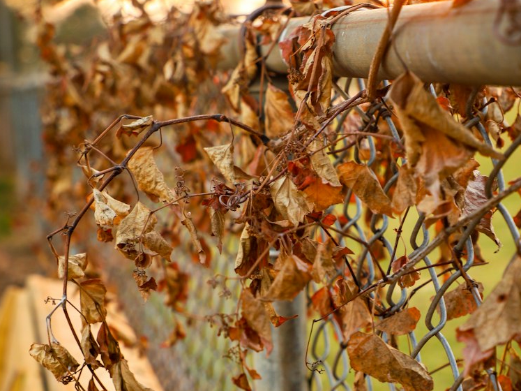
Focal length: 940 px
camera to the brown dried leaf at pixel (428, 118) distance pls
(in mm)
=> 582 mm.
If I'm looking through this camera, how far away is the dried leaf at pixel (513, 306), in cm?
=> 58.4 cm.
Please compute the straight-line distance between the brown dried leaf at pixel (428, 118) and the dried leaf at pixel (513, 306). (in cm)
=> 12.7 cm.
